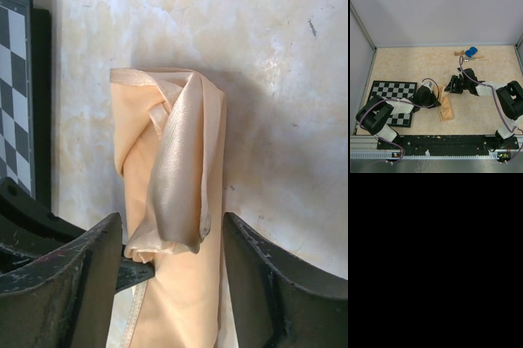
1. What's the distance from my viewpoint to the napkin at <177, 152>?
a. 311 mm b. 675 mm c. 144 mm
c
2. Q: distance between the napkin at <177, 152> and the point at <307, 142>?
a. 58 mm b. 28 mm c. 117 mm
a
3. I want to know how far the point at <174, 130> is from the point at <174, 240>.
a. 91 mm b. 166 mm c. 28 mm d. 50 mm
d
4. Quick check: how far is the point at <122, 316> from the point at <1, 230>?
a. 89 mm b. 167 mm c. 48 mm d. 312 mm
b
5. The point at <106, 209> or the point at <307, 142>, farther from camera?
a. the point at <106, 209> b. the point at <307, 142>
a
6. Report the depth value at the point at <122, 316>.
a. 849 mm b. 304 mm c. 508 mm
b
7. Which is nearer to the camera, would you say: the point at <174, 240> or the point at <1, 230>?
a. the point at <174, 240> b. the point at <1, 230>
a
